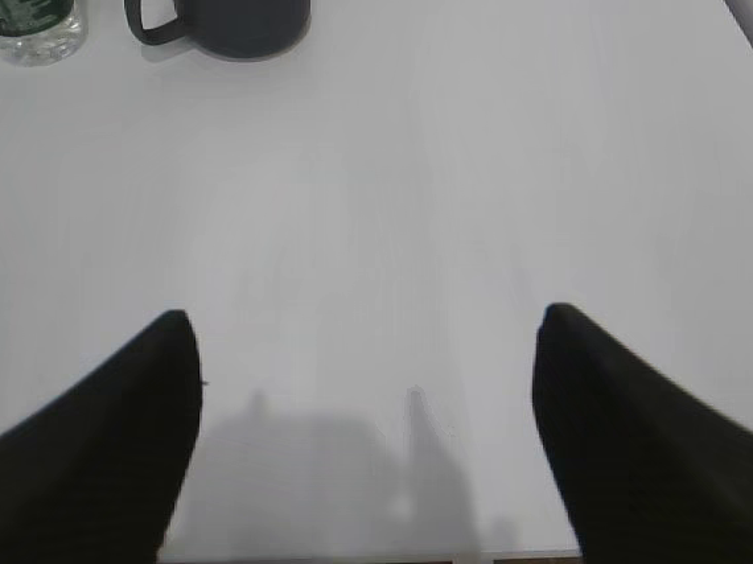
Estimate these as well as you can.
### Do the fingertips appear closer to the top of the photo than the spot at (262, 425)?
yes

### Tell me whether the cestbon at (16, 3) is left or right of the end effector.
left

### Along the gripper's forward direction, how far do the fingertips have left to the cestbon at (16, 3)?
30.2 cm

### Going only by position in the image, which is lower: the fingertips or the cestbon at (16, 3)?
the fingertips

